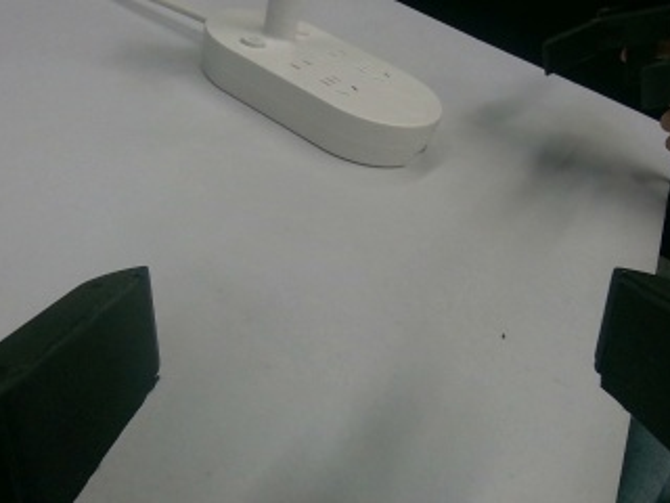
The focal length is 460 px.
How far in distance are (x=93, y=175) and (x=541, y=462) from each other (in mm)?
234

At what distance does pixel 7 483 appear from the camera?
0.179ft

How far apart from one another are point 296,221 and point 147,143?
95mm

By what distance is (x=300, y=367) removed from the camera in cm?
17.5

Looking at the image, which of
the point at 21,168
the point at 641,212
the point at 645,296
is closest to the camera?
the point at 645,296

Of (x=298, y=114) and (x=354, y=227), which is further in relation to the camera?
(x=298, y=114)

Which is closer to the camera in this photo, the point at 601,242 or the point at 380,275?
the point at 380,275

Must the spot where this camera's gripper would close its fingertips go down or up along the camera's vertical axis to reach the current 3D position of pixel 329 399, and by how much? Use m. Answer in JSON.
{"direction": "down", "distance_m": 0.047}

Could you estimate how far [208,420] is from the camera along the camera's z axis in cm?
15.2

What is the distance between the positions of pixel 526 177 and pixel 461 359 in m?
0.189

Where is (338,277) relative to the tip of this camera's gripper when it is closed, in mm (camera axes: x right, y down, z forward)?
(-8, 5, 99)

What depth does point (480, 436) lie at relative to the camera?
173 mm

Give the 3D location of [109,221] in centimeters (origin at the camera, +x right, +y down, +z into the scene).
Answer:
(-10.1, -1.4, 20.3)

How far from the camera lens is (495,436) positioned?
174 mm

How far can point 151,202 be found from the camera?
21.7cm

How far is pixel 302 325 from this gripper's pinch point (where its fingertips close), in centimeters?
8.2

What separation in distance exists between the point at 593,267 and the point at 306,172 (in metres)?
0.181

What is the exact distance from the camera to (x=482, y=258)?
25.0 cm

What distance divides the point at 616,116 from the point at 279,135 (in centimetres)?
38.4

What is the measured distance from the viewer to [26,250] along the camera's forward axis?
0.181 meters

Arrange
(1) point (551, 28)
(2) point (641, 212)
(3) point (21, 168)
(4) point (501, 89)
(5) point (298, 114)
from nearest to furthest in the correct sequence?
(3) point (21, 168) < (5) point (298, 114) < (2) point (641, 212) < (4) point (501, 89) < (1) point (551, 28)

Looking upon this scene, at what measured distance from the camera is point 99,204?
0.683ft

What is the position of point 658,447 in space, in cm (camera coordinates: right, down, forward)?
(13.5, 8.2, 18.8)

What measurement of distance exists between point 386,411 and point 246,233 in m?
0.104

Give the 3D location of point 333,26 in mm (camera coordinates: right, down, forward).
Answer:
(-1, -226, 455)

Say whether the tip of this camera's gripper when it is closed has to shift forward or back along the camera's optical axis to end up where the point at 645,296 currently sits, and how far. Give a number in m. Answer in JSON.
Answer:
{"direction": "back", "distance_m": 0.037}
